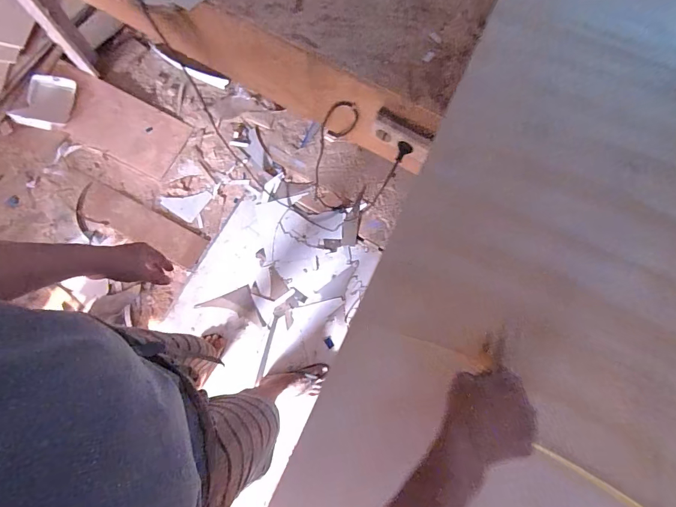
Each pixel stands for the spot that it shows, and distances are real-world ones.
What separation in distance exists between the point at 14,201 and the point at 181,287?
747 mm

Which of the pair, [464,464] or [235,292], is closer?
[464,464]

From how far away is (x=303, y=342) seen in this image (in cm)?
131.4

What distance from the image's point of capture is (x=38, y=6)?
124.1cm

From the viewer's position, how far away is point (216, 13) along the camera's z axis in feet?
2.359

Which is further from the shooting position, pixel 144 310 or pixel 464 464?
pixel 144 310

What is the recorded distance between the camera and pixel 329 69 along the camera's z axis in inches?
28.89

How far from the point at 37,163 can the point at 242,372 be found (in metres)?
1.148

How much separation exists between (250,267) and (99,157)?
2.436 ft

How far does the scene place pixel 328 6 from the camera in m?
0.710

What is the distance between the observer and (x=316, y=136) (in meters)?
1.473

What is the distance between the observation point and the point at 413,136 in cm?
72.6

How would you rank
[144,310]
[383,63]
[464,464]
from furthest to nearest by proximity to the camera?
[144,310], [383,63], [464,464]

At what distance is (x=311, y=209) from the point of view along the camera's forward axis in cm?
143.5

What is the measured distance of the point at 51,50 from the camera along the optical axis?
53.65 inches

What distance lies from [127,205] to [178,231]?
0.227 meters

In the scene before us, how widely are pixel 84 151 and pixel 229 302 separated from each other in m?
0.836

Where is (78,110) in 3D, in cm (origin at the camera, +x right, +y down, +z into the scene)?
(-103.6, -57.0, 144.1)

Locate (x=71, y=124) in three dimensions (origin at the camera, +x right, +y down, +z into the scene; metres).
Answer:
(-1.050, -0.510, 1.422)

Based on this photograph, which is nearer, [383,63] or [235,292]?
[383,63]

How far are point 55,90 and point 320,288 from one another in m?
1.298

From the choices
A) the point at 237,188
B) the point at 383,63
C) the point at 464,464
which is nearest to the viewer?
the point at 464,464

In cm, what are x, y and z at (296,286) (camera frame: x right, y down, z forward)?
(-16.0, 12.5, 138.0)
